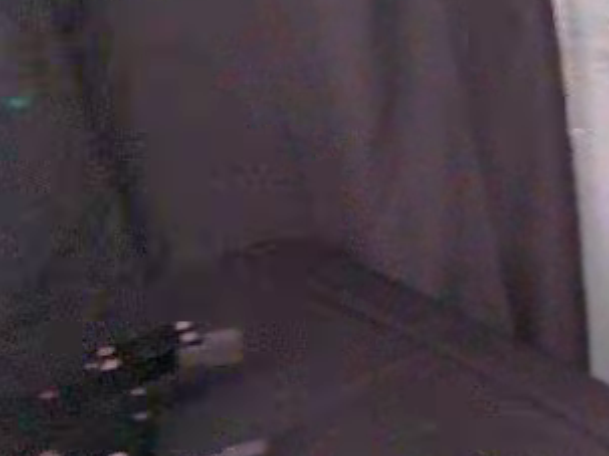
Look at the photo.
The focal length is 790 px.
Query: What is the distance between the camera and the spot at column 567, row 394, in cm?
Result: It's roughly 52.4 centimetres from the lens.
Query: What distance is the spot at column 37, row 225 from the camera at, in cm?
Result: It's roughly 82.2 centimetres from the lens.
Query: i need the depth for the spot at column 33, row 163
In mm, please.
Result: It's roughly 802 millimetres from the lens.
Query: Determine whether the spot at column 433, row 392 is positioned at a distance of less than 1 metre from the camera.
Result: Yes
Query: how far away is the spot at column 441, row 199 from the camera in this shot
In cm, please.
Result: 91.3 centimetres from the camera.
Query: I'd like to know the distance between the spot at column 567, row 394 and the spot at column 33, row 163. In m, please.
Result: approx 0.545 metres
